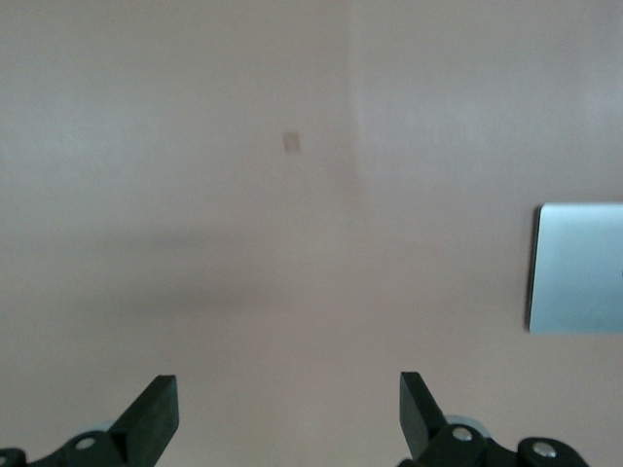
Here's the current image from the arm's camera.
3D distance between the point at (293, 384) and the point at (461, 389) = 28.8 centimetres
depth to the point at (358, 116) = 55.7 centimetres
est. distance the point at (358, 116) to the point at (459, 361) = 43.3 centimetres
depth reading for the point at (459, 361) = 63.1 centimetres
nearer the camera, the point at (461, 389) or the point at (512, 17) = The point at (512, 17)
the point at (502, 371) distance from lens = 63.5 centimetres
the point at (293, 384) distance from lens = 63.7 centimetres
the point at (229, 155) z distance from camera = 56.7 centimetres
